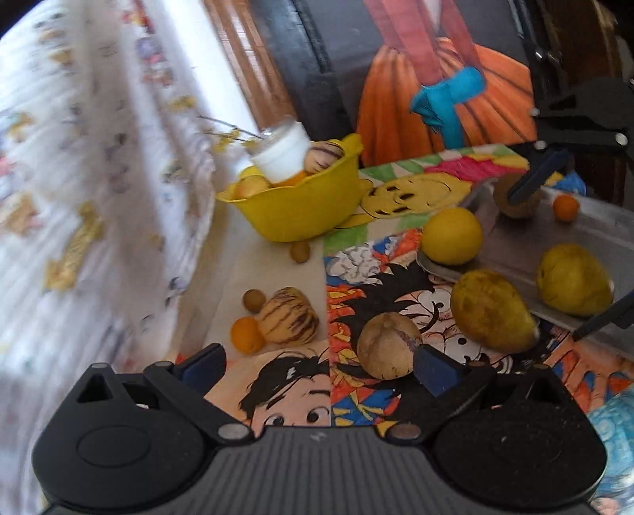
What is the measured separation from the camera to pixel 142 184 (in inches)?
9.55

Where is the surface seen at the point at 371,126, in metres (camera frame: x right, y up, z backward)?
(0.134, 0.383, -0.686)

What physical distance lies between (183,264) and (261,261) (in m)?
0.144

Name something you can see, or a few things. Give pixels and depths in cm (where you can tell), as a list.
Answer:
- metal tray [594,226]
- yellow bowl [297,210]: 35.3 cm
- round tan fruit [388,345]: 18.4 cm
- yellow lemon [452,236]: 24.7 cm
- small orange fruit [566,207]: 23.1 cm
- white cup [283,153]: 33.9 cm

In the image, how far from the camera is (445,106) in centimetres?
64.4

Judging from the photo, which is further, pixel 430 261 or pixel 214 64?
pixel 214 64

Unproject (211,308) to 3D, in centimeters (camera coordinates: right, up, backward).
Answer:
(-13.3, -4.1, -34.1)

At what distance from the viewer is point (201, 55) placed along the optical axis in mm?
395

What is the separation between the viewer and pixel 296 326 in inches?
9.25

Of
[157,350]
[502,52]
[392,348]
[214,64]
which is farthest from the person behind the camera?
[502,52]

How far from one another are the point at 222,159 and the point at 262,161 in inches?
4.13

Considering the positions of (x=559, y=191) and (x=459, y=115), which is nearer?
(x=559, y=191)

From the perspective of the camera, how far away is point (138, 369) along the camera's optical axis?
177 mm

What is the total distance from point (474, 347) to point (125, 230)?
0.300 metres

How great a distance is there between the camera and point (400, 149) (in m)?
0.723

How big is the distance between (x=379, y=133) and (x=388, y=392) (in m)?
0.687

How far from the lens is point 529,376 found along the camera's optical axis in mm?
76

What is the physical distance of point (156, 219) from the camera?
0.254 meters
